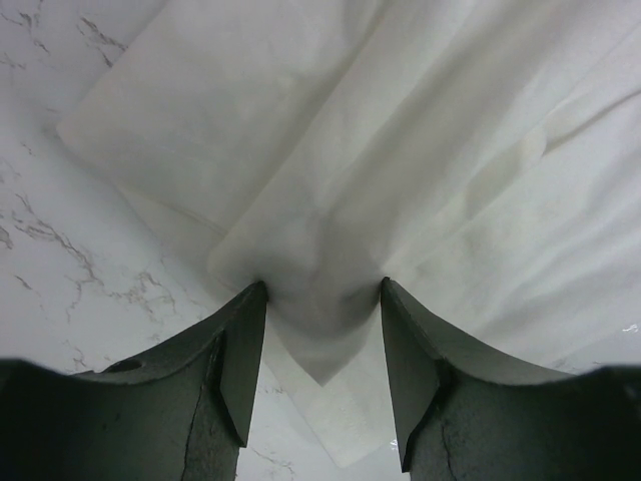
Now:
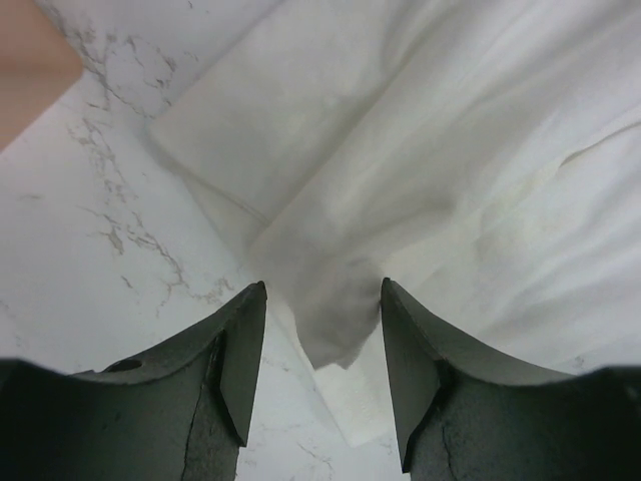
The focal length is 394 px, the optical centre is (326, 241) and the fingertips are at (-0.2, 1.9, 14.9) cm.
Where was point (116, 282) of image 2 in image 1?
[10, 282]
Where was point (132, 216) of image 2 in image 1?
[17, 200]
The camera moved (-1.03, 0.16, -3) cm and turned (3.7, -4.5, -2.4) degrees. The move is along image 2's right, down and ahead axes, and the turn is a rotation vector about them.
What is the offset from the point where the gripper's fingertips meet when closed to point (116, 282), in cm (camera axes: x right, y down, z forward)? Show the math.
Same point in image 1: (10, 282)
Lens distortion: small
Corrected for the turn = (10, 282) rotated by (-3.7, 4.5, 2.4) degrees = (54, 293)
Parallax in x = 54 − 116 = -62 px
Pixels from centre = 54 − 326 = -272 px
Depth = (focal length × move right − pixels from centre × move ahead) ÷ parallax = (394 × (-1.03) − (-272) × (-3)) ÷ (-62) = (-405.82 − 816) ÷ (-62) = -1221.82 ÷ (-62) = 19.7 cm
Right of the camera = (x − centre x) × depth ÷ focal length = (116 − 326) × 19.7 ÷ 394 = -10.5 cm
Down from the camera = (y − centre y) × depth ÷ focal length = (282 − 241) × 19.7 ÷ 394 = 2.0 cm
From the fingertips = (right, down, depth) − fingertips = (-10.5, 2.0, 19.7) − (-0.2, 1.9, 14.9) = (-10.3, 0.1, 4.8) cm
Between the fingers? no
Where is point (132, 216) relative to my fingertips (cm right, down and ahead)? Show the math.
Same point in image 1: (17, 200)
Lens distortion: small
Corrected for the turn = (17, 200) rotated by (-3.7, 4.5, 2.4) degrees = (67, 216)
Parallax in x = 67 − 132 = -65 px
Pixels from centre = 67 − 326 = -259 px
Depth = (focal length × move right − pixels from centre × move ahead) ÷ parallax = (394 × (-1.03) − (-259) × (-3)) ÷ (-65) = (-405.82 − 777) ÷ (-65) = -1182.82 ÷ (-65) = 18.2 cm
Right of the camera = (x − centre x) × depth ÷ focal length = (132 − 326) × 18.2 ÷ 394 = -9.0 cm
Down from the camera = (y − centre y) × depth ÷ focal length = (216 − 241) × 18.2 ÷ 394 = -1.2 cm
From the fingertips = (right, down, depth) − fingertips = (-9.0, -1.2, 18.2) − (-0.2, 1.9, 14.9) = (-8.8, -3.1, 3.3) cm
Between the fingers? no
